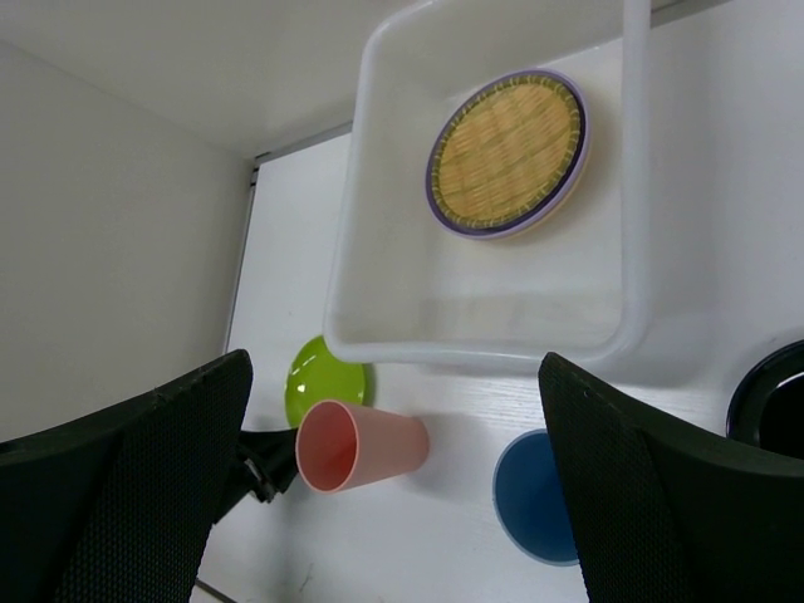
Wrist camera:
right or left: where does the lime green plate at 319,377 have to go to get to the woven tan plate at 506,153? Format: JSON Answer: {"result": "right"}
can you tell me if the woven tan plate at 506,153 is down or up from the lime green plate at 319,377 in the picture? Format: JSON Answer: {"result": "up"}
Would the robot find the woven tan plate at 506,153 too wide for its fingers, which open to 39 cm? Format: JSON Answer: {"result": false}
